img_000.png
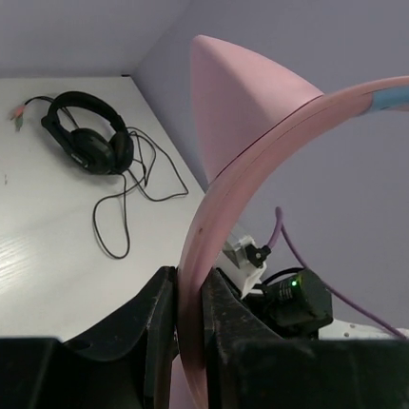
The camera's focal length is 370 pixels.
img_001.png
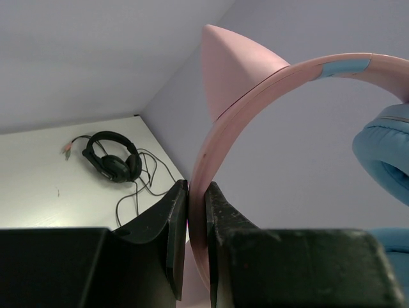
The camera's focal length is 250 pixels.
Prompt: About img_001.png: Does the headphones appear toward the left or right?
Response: Left

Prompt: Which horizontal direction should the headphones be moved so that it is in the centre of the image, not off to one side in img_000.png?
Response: Right

